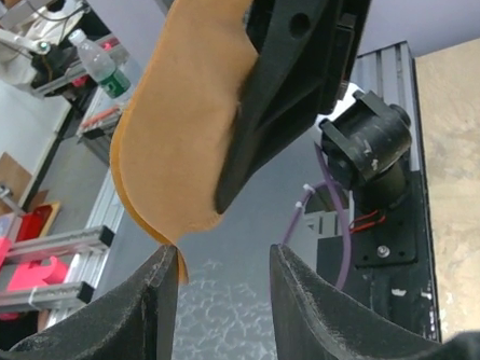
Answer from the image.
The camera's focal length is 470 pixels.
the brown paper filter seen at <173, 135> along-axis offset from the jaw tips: 37 millimeters
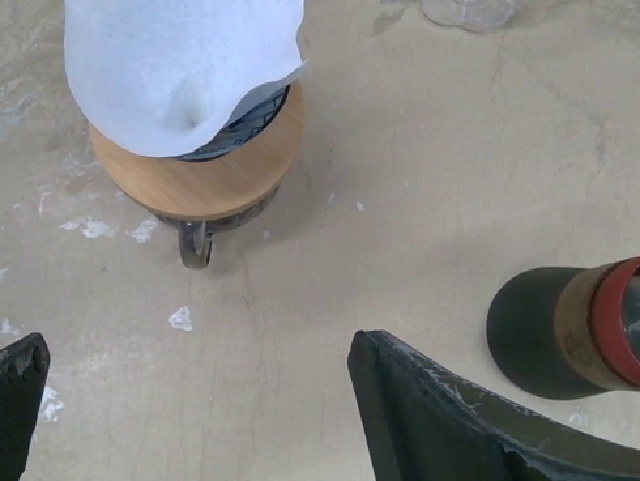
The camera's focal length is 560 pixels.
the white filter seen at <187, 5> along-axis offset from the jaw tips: 166 millimeters
